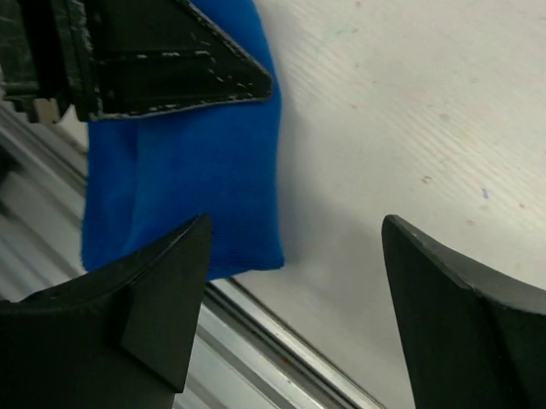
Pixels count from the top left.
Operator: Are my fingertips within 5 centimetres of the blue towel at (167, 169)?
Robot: Nope
